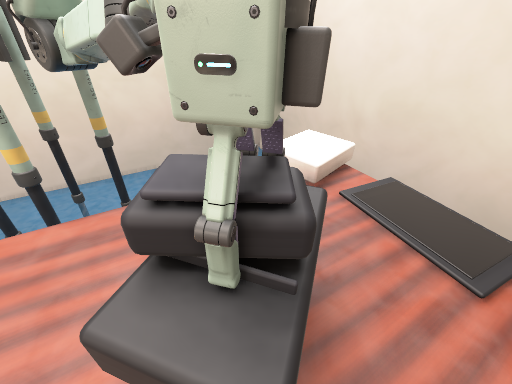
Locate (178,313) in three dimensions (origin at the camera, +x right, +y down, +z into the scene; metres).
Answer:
(-0.048, 0.076, 0.149)

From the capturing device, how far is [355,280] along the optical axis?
30.5 centimetres

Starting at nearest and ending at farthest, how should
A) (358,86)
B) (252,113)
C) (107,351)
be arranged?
(252,113), (107,351), (358,86)

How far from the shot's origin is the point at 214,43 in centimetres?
9.8

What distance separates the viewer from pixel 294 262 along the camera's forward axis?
0.185 metres

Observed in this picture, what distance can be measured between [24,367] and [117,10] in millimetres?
426

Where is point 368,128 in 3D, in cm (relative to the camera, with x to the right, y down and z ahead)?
(68.3, -38.5, 145.2)

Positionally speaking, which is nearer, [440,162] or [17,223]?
[440,162]

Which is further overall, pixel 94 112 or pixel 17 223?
pixel 17 223

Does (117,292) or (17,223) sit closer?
(117,292)

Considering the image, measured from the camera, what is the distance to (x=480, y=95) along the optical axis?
38.87 inches

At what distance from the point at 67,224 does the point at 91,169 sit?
1807 mm

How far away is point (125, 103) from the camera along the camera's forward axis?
1777mm

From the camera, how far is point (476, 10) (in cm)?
93.2

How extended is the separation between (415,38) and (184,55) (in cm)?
144.8

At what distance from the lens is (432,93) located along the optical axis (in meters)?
1.127

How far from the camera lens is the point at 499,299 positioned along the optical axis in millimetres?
289

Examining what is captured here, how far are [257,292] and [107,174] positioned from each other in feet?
7.117

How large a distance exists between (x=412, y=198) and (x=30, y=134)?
214.6 cm

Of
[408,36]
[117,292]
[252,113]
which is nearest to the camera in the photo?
[252,113]

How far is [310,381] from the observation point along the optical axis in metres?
0.214

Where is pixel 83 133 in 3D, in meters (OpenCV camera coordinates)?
(-1.247, -0.423, 1.730)

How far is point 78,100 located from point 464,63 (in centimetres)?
217.2
